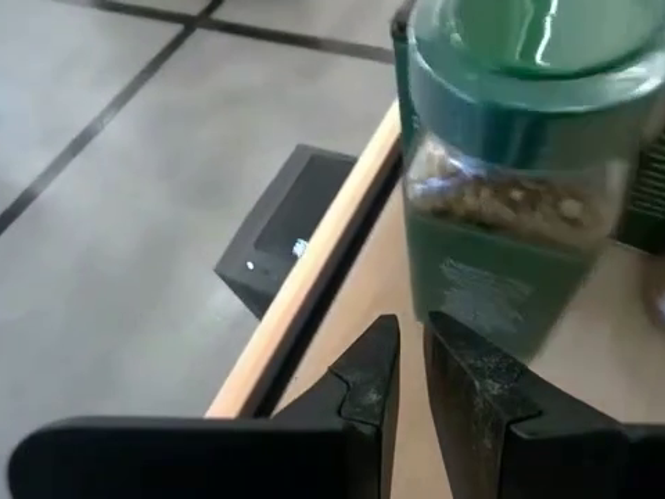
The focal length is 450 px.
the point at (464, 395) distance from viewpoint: 0.07 m.
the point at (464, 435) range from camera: 0.07 m.
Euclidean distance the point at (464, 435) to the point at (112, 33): 2.34 m.
